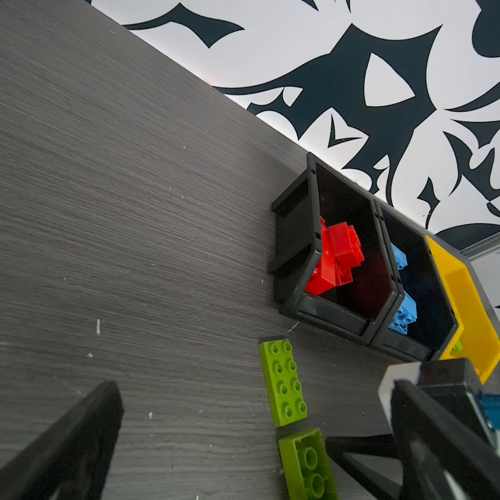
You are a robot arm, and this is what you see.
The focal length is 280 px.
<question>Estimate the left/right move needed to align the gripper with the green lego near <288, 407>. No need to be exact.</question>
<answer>right by 3 centimeters</answer>
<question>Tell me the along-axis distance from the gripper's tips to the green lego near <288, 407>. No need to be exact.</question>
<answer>approximately 9 centimeters</answer>
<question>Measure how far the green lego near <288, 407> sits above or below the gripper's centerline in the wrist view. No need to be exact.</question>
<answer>down by 14 centimeters</answer>
